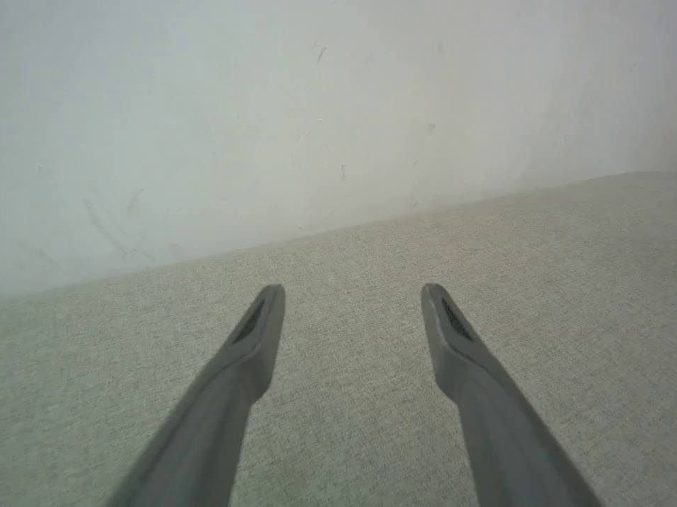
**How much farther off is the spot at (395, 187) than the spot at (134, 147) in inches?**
5.8

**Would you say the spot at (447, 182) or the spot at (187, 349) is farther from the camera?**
spot at (447, 182)

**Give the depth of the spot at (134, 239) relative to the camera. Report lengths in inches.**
14.8

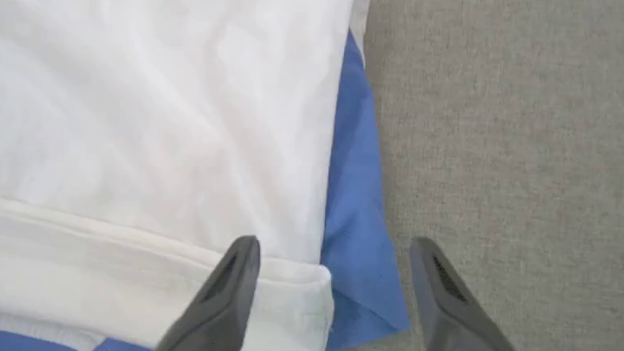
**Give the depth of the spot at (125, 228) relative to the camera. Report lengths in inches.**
6.6

